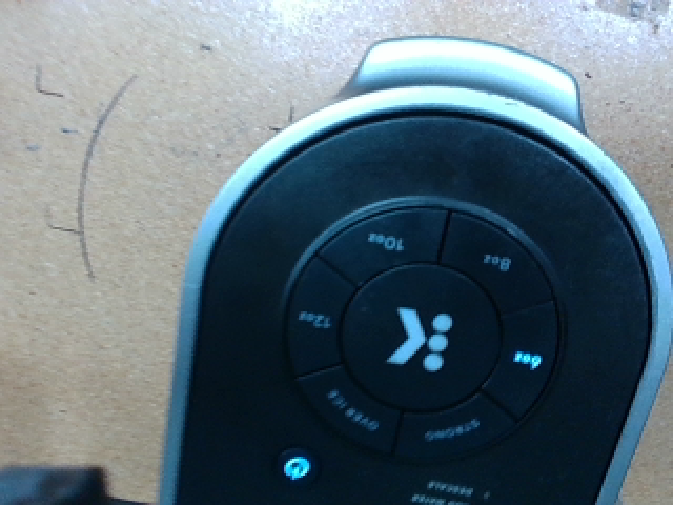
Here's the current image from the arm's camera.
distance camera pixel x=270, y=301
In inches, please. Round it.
Depth: 6 inches.

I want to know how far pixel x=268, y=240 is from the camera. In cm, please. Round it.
15 centimeters or so.

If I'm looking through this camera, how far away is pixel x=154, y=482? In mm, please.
Approximately 545 millimeters.

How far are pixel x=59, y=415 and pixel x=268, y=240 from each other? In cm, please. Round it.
About 46 centimeters, straight-line.

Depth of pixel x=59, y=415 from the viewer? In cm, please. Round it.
Its depth is about 53 centimeters.

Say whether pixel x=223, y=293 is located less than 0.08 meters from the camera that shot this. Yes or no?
No

